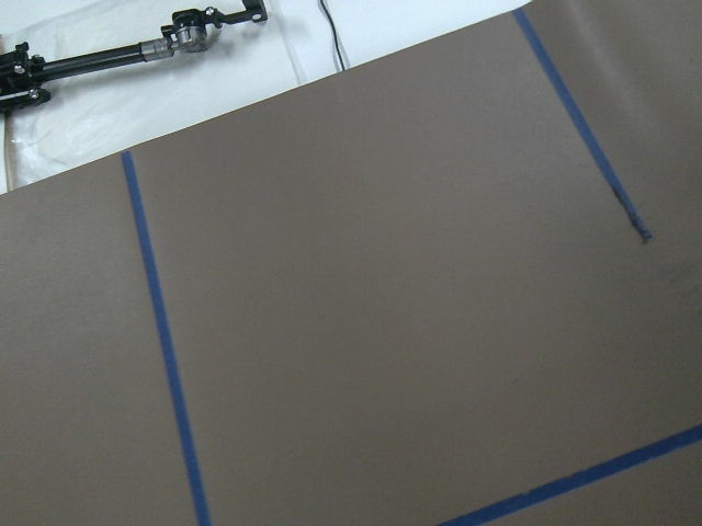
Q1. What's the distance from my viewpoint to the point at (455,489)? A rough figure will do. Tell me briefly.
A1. Around 15 inches.

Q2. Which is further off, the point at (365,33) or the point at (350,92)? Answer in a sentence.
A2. The point at (365,33) is more distant.

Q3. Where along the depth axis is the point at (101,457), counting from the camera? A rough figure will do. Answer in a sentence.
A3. It's roughly 16 inches from the lens.

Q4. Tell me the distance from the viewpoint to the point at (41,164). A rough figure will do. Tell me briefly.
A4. 23 inches, roughly.

